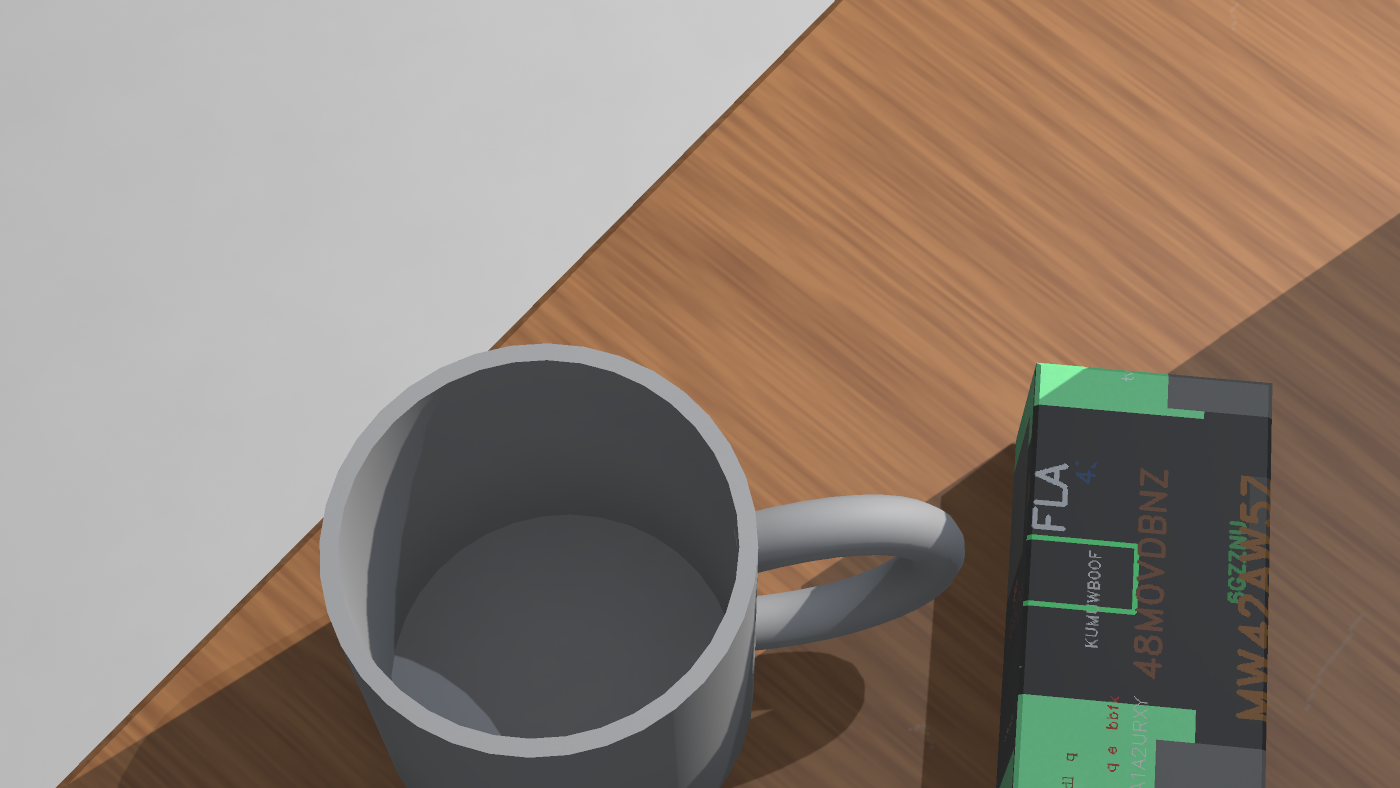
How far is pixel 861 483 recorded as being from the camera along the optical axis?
1.661ft

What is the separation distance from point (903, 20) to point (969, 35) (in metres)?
0.01

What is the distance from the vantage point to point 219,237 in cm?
152.8

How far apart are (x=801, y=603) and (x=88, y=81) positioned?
118.2 cm

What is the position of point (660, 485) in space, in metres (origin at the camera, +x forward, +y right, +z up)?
(0.470, -0.007, -0.016)

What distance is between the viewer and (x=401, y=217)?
1.53m

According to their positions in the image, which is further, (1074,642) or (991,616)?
(991,616)

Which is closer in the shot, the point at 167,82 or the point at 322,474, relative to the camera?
the point at 322,474

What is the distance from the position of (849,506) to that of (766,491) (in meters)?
0.07

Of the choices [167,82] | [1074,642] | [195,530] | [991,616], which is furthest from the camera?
[167,82]

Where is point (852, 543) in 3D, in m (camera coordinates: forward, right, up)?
(0.432, 0.025, -0.024)

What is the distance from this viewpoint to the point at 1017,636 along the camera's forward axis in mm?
463

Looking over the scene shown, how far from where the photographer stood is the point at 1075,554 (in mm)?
460

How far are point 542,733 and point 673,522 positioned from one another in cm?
4.5

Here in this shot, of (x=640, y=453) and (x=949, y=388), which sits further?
(x=949, y=388)

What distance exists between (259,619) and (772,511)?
0.380 ft

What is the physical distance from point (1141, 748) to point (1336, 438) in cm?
9.4

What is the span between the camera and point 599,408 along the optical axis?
0.45 m

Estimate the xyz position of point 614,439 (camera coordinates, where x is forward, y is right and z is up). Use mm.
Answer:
(460, -15, -8)

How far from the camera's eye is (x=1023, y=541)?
1.538 ft

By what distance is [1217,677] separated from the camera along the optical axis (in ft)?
1.48

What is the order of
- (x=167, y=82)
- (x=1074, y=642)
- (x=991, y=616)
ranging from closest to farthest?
(x=1074, y=642) → (x=991, y=616) → (x=167, y=82)

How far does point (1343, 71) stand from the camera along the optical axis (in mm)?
540
